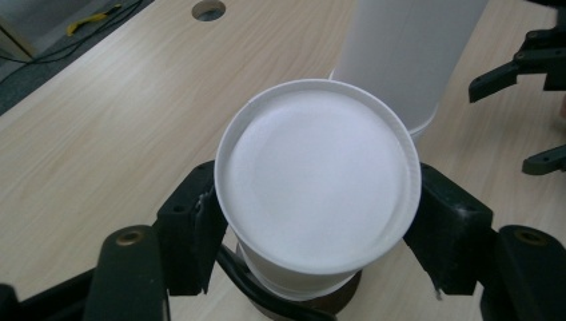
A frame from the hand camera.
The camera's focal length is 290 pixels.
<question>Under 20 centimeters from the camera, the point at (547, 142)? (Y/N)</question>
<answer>N</answer>
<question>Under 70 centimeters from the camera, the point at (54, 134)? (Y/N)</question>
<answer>Y</answer>
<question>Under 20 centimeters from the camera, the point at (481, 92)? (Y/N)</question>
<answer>N</answer>
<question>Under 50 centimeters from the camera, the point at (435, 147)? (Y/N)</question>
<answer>Y</answer>
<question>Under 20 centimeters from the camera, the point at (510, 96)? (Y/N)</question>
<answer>N</answer>
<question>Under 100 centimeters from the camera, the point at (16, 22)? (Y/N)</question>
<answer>N</answer>
